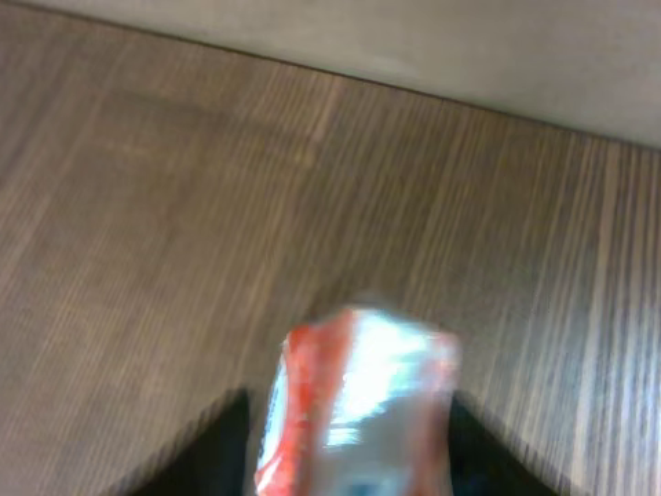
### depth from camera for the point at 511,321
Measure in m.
~0.170 meters

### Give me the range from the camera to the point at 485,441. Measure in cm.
~6.8 centimeters

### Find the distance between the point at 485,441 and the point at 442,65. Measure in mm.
~160 millimeters

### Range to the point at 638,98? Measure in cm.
~17.0 centimeters

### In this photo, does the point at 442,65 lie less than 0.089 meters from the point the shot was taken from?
nope

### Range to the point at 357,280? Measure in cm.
~17.7 centimeters

